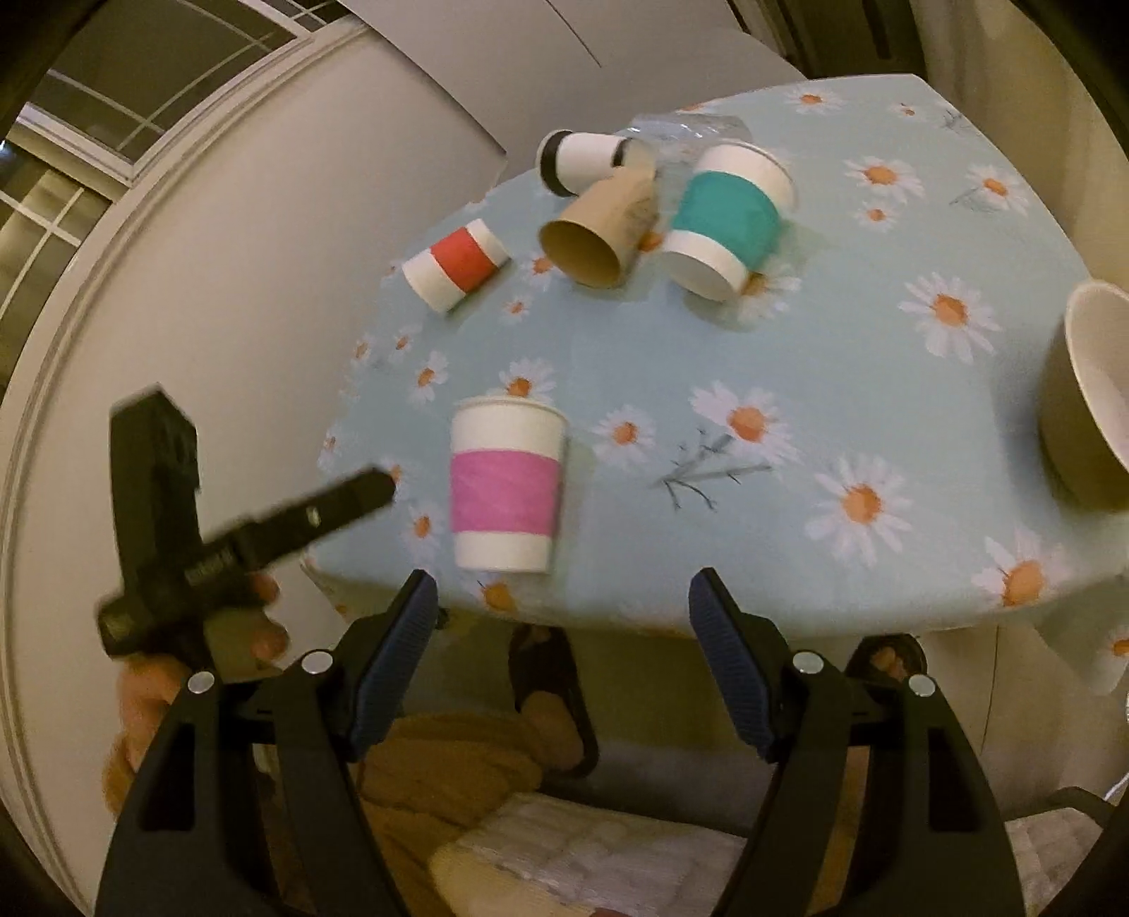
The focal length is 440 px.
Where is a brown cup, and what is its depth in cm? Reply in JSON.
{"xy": [609, 231], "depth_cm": 25.9}
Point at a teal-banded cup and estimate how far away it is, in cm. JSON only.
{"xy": [739, 199], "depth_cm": 19.7}
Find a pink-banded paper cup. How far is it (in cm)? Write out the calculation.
Position in the image: (507, 444)
Endpoints: (496, 570), (512, 397)
Apparent size = √((512 − 496)² + (570 − 397)²) = 174 px
True size ≈ 9.3 cm
Depth = focal length × true size / apparent size = 440 × 9.3 / 174 = 23.5 cm
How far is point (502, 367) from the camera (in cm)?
34.6
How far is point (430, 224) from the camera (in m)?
1.07
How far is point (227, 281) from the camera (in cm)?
60.1
